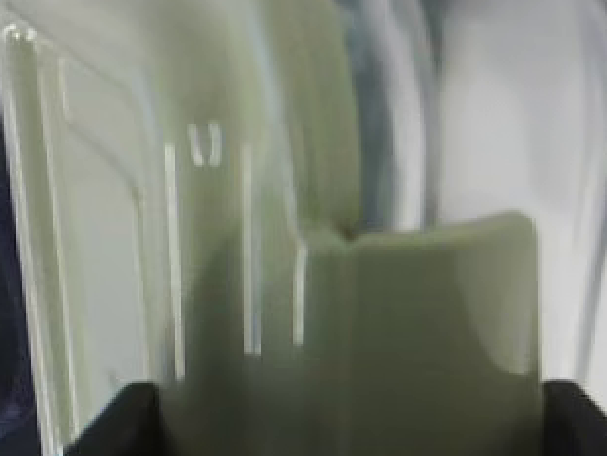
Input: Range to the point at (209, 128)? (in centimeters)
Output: About 9.4 cm from the camera.
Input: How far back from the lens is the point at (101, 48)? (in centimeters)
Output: Somewhere near 11.1 cm.
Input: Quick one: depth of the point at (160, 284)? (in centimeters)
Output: The depth is 10.3 cm.
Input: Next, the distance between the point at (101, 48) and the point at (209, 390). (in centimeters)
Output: The distance is about 4.1 cm.
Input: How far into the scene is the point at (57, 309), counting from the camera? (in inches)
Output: 6.3 in from the camera.
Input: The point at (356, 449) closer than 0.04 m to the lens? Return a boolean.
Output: false
